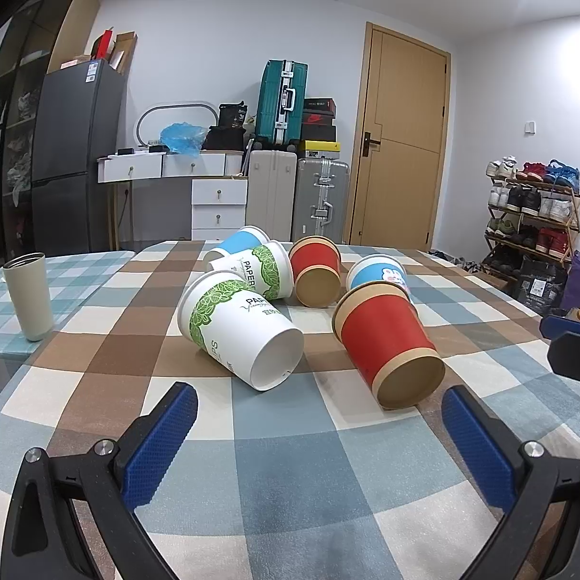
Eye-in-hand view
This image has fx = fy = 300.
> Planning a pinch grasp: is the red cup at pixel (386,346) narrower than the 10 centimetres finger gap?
Yes
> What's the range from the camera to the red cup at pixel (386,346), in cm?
20.8 centimetres
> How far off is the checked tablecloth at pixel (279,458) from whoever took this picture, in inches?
6.9 inches
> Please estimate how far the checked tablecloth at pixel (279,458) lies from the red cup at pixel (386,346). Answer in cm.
10.8 centimetres
